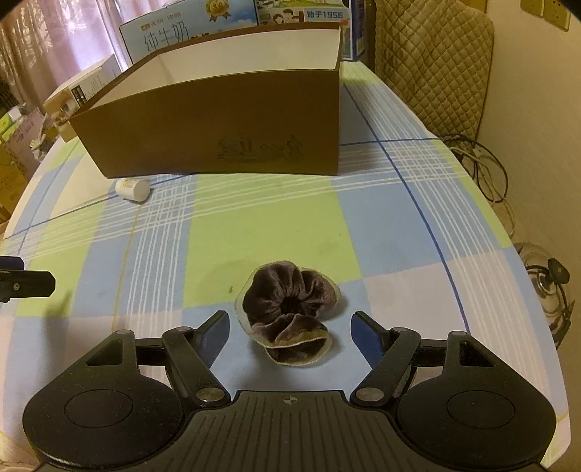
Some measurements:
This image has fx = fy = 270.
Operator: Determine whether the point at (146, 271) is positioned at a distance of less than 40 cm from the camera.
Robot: Yes.
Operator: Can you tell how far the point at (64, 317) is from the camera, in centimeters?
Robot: Looks like 21.3 cm.
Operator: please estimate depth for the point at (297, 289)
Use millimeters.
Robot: Looks like 165 mm.
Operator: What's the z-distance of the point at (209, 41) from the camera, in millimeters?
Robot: 346 mm or so.
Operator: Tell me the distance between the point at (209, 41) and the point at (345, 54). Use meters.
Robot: roughly 0.278 m
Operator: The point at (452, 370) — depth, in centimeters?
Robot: Depth: 6.0 cm.
